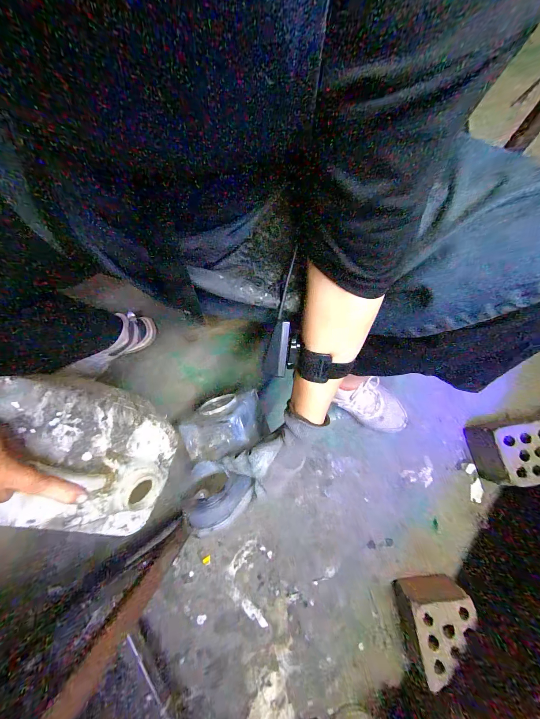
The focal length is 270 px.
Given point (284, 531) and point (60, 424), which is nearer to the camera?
point (60, 424)

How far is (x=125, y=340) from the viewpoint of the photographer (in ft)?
1.955

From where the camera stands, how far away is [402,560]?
1.780 ft

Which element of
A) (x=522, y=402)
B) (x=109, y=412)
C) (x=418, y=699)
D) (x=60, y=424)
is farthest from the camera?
(x=522, y=402)

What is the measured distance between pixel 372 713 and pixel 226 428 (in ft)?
1.976

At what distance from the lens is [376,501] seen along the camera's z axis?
58.1 cm

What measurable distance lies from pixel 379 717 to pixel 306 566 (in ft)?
0.850

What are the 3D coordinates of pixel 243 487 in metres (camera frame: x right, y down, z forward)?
(-0.036, 0.173, 0.362)

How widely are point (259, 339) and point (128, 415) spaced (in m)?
0.332

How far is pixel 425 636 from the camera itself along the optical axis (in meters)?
0.453

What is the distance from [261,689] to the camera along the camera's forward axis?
50.1 centimetres

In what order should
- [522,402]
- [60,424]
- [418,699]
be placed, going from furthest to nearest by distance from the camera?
[522,402]
[418,699]
[60,424]

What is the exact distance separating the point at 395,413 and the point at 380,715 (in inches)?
21.18

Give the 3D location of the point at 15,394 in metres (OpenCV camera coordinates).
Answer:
(-0.288, 0.040, 0.303)

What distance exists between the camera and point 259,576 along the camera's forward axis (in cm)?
54.0

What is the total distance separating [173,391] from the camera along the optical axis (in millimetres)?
664

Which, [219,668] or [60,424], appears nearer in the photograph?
[60,424]

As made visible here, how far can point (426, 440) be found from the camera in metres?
0.606

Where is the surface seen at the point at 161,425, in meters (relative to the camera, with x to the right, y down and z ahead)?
(-0.152, 0.093, 0.376)

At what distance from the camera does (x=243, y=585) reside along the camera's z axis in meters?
0.538

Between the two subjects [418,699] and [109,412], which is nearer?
[109,412]

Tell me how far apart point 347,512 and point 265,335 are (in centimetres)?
42.1

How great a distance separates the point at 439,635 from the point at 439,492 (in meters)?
0.234
